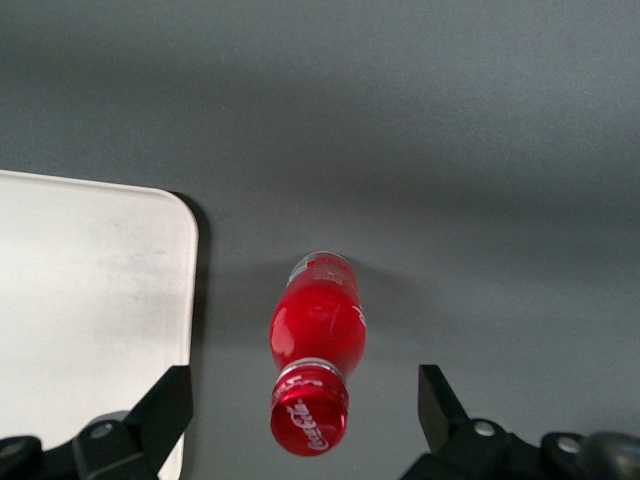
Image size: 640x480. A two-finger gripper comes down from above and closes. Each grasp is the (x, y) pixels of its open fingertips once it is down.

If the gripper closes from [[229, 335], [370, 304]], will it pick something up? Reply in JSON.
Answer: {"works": false, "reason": "slips"}

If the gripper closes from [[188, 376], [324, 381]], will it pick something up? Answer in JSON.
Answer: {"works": false, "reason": "finger_hits_object"}

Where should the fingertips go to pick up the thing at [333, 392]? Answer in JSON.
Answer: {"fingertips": [[251, 375], [372, 380]]}

